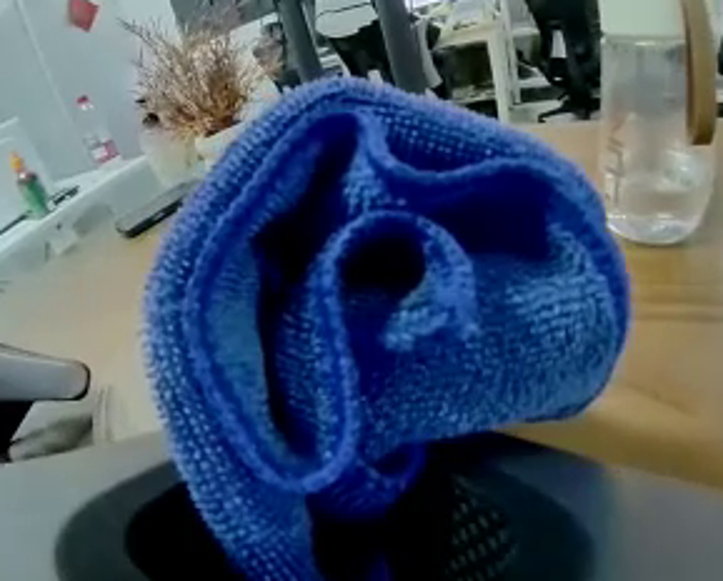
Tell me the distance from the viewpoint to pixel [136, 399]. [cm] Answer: It's 23.3 centimetres away.
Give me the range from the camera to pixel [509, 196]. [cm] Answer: Looks like 6.7 centimetres.
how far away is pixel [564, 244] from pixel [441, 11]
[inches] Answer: About 98.4 inches.
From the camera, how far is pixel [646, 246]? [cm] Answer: Looks like 22.0 centimetres.
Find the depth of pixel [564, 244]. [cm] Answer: The depth is 6.8 centimetres.
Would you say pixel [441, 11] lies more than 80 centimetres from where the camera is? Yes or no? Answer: yes
